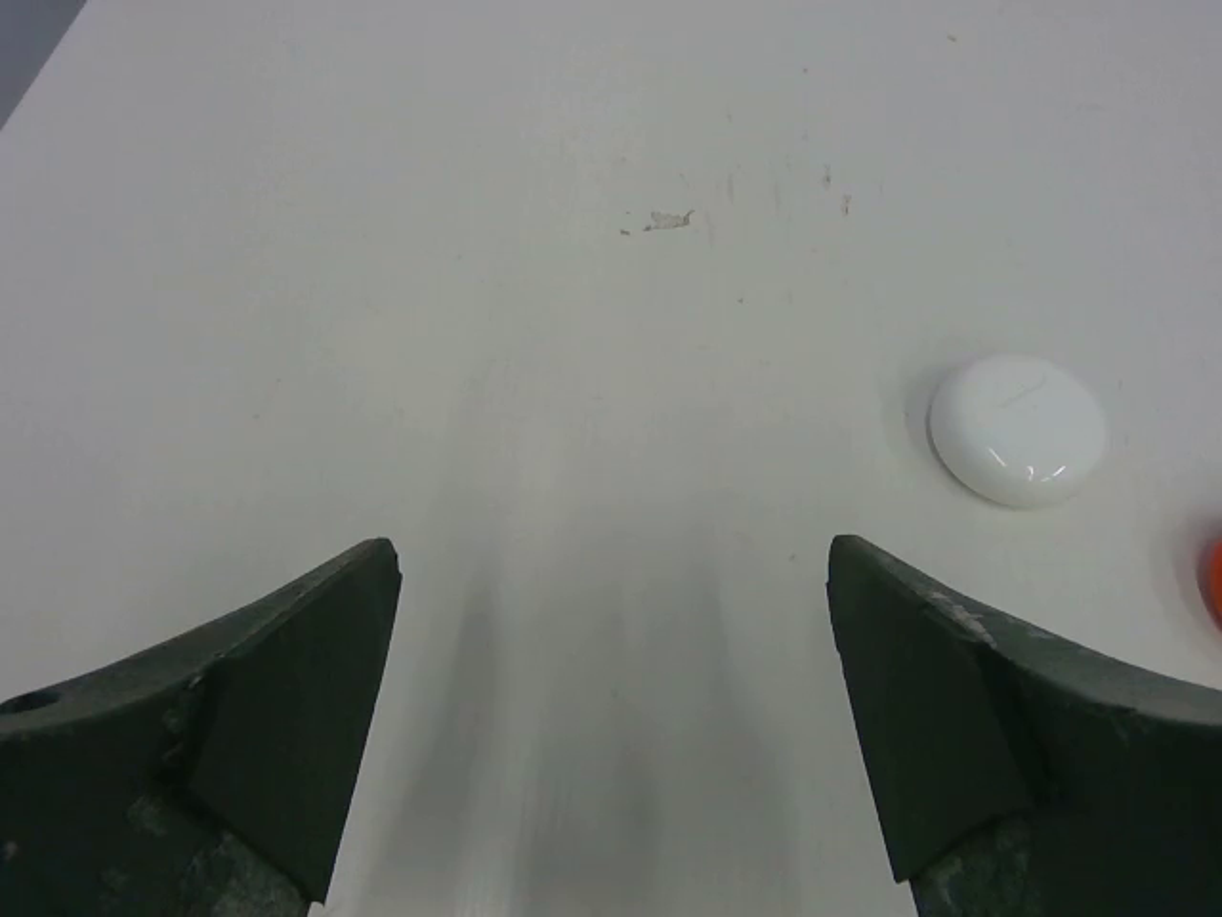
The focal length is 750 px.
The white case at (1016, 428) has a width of 4.7 cm.
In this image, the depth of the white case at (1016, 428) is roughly 21.7 cm.
